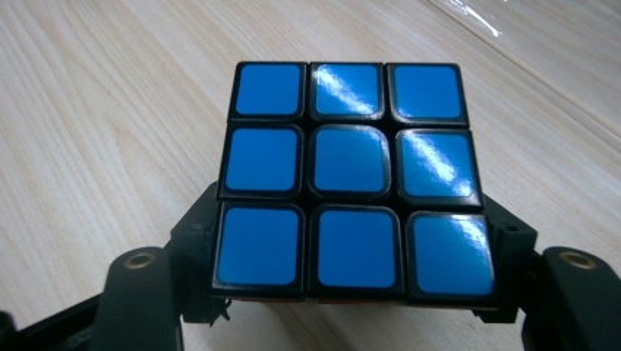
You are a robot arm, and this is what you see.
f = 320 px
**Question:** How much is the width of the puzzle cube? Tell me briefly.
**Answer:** Approximately 2.2 inches.

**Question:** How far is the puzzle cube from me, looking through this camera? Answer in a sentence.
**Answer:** The camera is 2.6 inches from the puzzle cube.

